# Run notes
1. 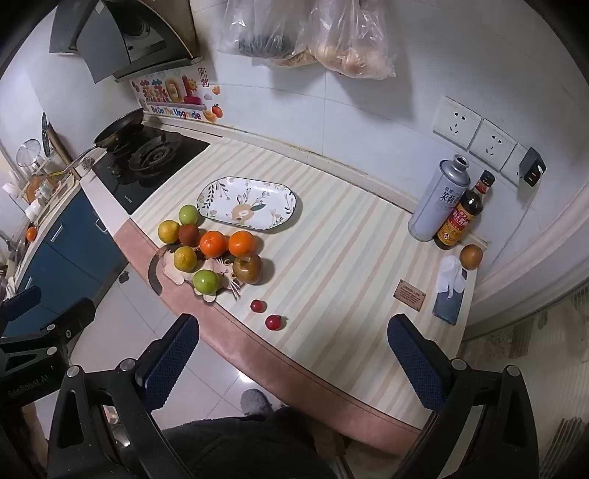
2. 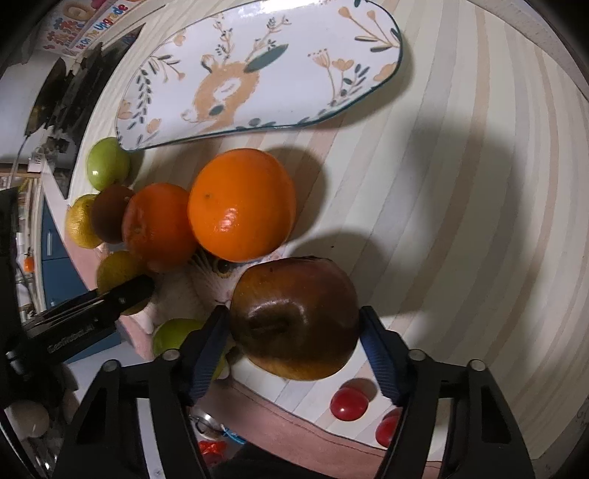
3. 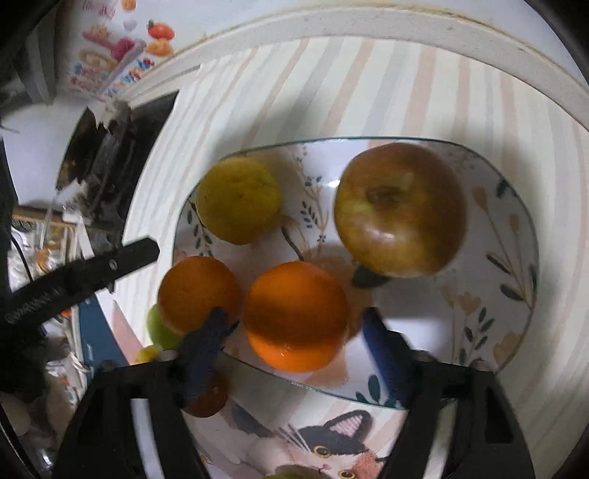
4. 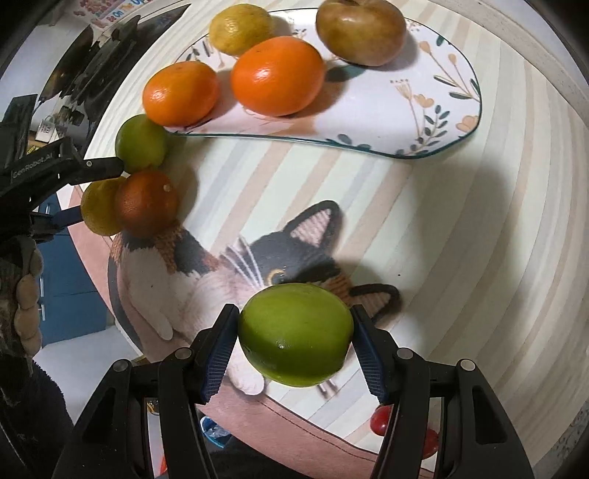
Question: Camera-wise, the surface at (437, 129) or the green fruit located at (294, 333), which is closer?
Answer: The green fruit located at (294, 333)

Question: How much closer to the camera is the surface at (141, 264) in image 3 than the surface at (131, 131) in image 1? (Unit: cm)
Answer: 65cm

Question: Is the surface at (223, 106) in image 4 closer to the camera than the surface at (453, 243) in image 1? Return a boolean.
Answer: True

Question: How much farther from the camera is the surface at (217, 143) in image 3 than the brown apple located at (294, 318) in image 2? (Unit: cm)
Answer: 13cm

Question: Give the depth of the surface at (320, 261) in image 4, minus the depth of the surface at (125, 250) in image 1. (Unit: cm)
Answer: -40cm

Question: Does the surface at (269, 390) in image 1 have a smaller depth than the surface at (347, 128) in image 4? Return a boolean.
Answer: False

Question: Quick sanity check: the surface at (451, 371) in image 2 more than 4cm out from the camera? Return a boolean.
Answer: True

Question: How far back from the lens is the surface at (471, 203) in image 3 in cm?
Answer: 10cm

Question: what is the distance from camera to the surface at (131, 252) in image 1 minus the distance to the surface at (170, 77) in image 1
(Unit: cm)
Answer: -10cm

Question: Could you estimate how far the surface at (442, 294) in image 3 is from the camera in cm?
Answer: 11cm

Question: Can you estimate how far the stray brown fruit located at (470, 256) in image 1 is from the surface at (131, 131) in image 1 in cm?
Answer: 138cm

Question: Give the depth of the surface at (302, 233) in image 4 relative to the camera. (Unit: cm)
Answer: 15cm

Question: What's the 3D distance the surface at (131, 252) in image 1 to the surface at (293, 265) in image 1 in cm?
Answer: 47cm

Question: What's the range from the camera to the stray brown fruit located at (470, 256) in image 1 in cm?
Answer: 44cm

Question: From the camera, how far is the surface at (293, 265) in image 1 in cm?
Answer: 50cm

